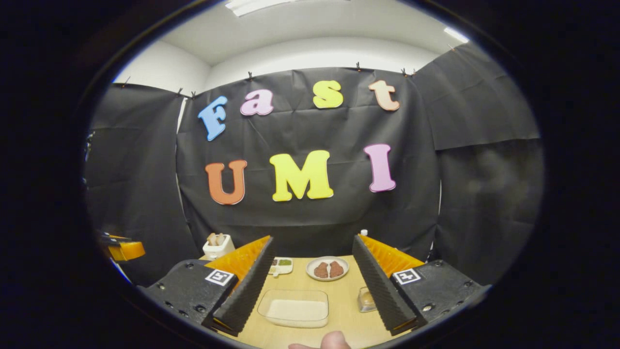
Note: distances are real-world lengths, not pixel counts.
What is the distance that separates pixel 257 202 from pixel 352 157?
639mm

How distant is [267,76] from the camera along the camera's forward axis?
3.003 ft

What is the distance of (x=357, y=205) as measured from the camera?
0.857 m

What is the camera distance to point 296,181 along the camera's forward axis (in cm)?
89.9

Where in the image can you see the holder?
(366, 299)

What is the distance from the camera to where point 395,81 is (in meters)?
0.873

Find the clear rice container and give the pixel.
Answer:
(294,309)

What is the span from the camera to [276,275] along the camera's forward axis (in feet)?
1.910

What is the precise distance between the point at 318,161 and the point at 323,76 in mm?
737

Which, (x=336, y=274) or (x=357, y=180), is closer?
(x=336, y=274)

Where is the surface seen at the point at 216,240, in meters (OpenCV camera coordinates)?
(-0.471, 0.357, 0.612)

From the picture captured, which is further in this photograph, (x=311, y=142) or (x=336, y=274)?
(x=311, y=142)

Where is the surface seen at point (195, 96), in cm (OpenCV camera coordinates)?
(-91.8, -73.3, 80.8)

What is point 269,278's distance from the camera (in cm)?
56.0

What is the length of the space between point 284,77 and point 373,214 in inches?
48.35

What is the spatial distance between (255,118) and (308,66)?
0.742 m

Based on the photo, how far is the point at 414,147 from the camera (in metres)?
0.833

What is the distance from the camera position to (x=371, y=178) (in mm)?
857
